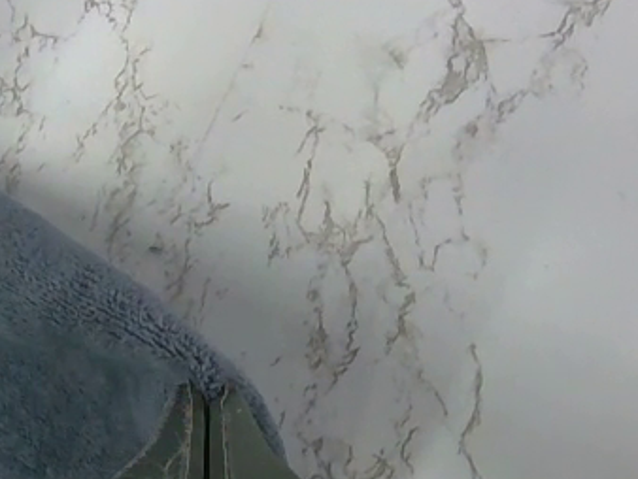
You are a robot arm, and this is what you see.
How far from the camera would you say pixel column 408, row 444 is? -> Close to 20.9 cm.
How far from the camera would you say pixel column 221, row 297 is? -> Close to 23.7 cm.
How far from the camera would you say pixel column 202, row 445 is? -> Close to 10.9 cm.
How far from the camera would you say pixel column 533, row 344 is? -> Close to 21.0 cm.
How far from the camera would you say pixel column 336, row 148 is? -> Close to 24.3 cm.
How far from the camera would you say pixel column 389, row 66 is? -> Close to 24.8 cm.
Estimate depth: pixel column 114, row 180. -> That's 26.1 cm.
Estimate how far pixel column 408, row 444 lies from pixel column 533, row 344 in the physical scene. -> About 4.4 cm apart.
